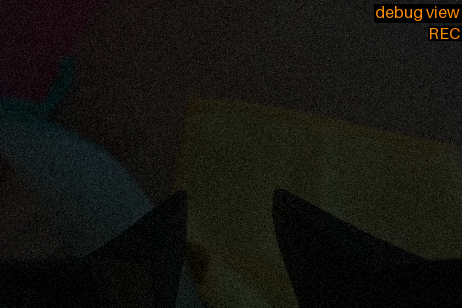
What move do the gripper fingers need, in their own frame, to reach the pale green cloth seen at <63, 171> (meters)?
0.079 m to the left / 0.002 m up / 0.029 m forward
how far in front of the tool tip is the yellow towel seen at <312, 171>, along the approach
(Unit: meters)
0.052 m
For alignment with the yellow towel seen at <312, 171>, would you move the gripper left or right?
right
